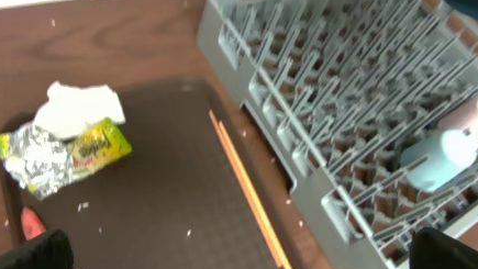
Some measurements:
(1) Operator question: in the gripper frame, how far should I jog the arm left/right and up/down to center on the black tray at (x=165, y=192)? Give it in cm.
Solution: 10.0 cm left, 21.6 cm down
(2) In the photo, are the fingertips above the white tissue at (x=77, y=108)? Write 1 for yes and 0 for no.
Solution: 0
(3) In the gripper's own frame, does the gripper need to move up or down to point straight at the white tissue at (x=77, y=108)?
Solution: Down
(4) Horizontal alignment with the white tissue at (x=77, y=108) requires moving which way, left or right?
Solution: Left
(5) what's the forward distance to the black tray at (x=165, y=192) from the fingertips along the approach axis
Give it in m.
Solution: Approx. 0.305 m
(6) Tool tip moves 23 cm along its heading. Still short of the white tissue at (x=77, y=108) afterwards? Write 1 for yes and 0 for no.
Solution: 1
